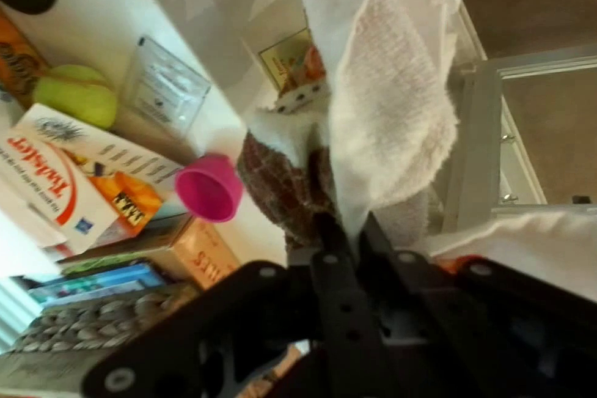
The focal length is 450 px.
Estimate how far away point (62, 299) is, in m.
0.563
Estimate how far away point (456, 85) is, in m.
1.155
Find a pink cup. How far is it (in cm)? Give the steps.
Location: (209, 186)
Opposite edges: (194, 162), (229, 219)
Apparent span = √((229 − 194)² + (219 − 162)²) = 67 px
Physical span ≈ 5.9 cm
Depth = focal length × physical span / apparent span = 450 × 5.9 / 67 = 39.6 cm
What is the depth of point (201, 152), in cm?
40.0
